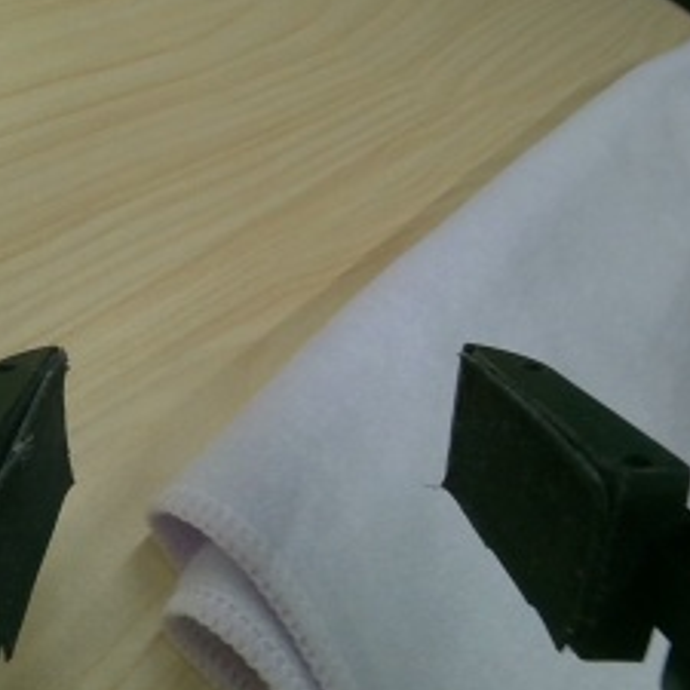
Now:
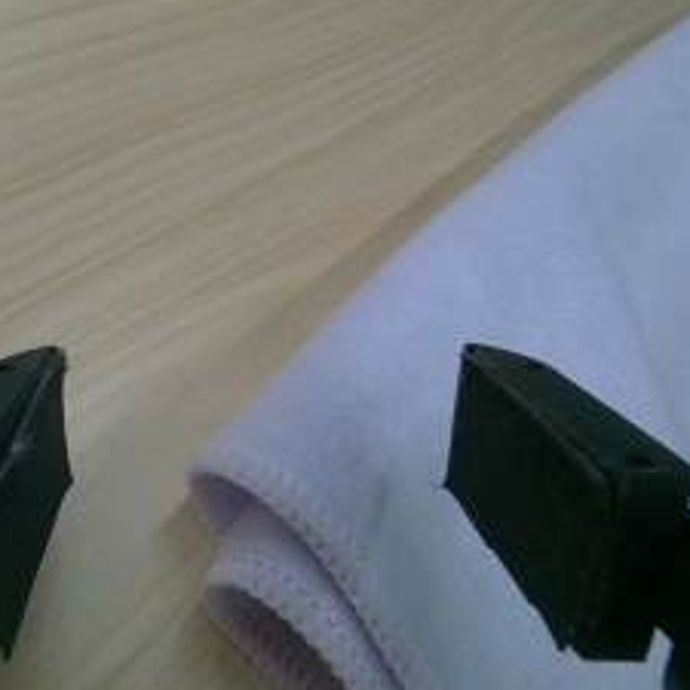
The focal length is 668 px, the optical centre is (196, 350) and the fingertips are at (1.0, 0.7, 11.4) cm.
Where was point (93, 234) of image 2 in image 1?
[71, 297]
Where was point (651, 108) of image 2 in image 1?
[593, 161]
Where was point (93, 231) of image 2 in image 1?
[71, 294]
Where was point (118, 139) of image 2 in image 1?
[94, 205]
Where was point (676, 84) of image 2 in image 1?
[616, 137]
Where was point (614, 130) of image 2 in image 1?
[561, 182]
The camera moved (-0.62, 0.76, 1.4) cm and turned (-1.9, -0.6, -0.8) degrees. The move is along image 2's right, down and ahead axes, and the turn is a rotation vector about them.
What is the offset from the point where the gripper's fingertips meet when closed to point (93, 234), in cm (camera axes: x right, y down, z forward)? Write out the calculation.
In image 1: (71, 297)
Lens distortion: small
Corrected for the turn = (71, 297) rotated by (1.9, 0.6, 0.8) degrees = (79, 273)
Parallax in y = 273 - 234 = 39 px
Pixels from centre = 273 - 350 = -77 px
Depth = (focal length * move down - pixels from centre * move ahead) / parallax = (668 * 0.76 - (-77) * 1.4) / 39 = (507.68 - (-107.8)) / 39 = 615.48 / 39 = 15.8 cm
Right of the camera = (x - centre x) * depth / focal length = (93 - 196) * 15.8 / 668 = -2.4 cm
Down from the camera = (y - centre y) * depth / focal length = (234 - 350) * 15.8 / 668 = -2.7 cm
Offset = (right, down, depth) - fingertips = (-2.4, -2.7, 15.8) - (1.0, 0.7, 11.4) = (-3.4, -3.4, 4.4) cm
Would the fingertips close on that exact spot? no
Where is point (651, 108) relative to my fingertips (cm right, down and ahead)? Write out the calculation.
In image 1: (593, 161)
Lens distortion: small
Corrected for the turn = (593, 161) rotated by (1.9, 0.6, 0.8) degrees = (609, 141)
Parallax in x = 609 - 651 = -42 px
Pixels from centre = 609 - 196 = 413 px
Depth = (focal length * move right - pixels from centre * move ahead) / parallax = (668 * (-0.62) - 413 * 1.4) / (-42) = (-414.16 - 578.2) / (-42) = -992.36 / (-42) = 23.6 cm
Right of the camera ≈ 16.3 cm
Down from the camera ≈ -8.6 cm
Offset = (right, down, depth) - fingertips = (16.3, -8.6, 23.6) - (1.0, 0.7, 11.4) = (15.3, -9.3, 12.2) cm
Would the fingertips close on that exact spot? no
